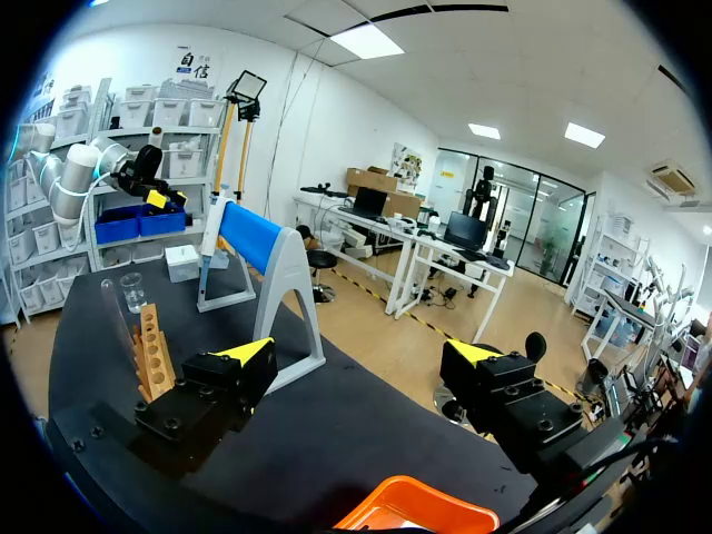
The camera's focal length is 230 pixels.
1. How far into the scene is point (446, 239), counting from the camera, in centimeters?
184.1 centimeters
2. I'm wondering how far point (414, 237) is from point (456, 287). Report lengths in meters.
1.543 meters
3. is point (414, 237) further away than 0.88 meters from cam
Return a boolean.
true
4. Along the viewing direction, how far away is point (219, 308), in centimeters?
49.9 centimeters
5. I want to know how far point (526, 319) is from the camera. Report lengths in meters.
2.327 meters
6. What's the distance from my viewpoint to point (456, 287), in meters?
2.909 meters
